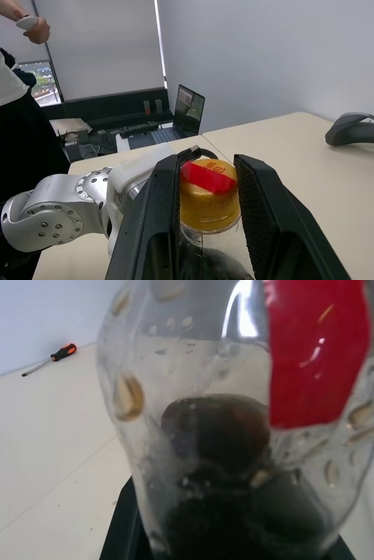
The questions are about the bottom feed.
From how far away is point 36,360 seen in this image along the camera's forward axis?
22.18 inches

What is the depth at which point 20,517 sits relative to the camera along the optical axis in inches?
8.66

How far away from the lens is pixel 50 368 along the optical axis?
545 mm

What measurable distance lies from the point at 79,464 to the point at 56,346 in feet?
1.49

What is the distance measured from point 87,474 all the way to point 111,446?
0.155 ft

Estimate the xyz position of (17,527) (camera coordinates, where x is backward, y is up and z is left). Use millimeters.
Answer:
(-212, -99, 158)

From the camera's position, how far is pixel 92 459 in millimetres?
281

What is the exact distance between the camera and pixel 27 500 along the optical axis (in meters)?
0.23

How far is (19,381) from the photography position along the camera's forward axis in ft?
1.58

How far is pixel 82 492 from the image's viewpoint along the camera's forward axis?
0.24m

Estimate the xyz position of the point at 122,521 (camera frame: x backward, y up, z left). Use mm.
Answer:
(-64, -28, 18)

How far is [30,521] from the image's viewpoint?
0.710 ft

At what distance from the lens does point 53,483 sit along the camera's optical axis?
25.3cm

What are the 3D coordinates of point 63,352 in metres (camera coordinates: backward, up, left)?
(-0.583, 0.180, 0.316)

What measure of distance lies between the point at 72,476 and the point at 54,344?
46.9cm
